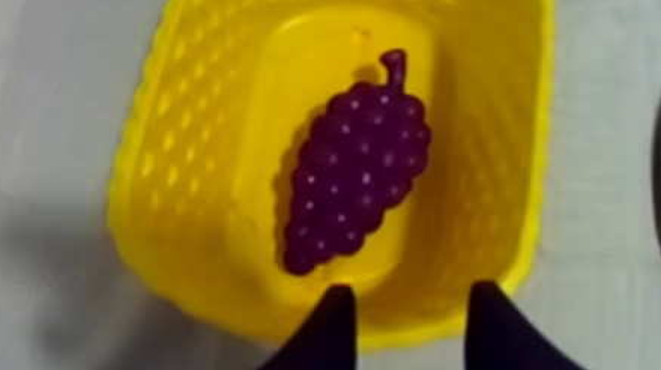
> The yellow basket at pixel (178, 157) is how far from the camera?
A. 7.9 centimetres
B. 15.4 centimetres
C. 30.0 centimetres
C
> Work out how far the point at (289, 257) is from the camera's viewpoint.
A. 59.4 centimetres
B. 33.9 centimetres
B
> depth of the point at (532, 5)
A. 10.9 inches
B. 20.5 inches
A
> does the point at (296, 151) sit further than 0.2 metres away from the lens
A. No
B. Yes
B
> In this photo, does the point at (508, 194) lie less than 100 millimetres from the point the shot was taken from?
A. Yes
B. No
B
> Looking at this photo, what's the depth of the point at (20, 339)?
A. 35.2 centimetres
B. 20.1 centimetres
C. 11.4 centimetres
A
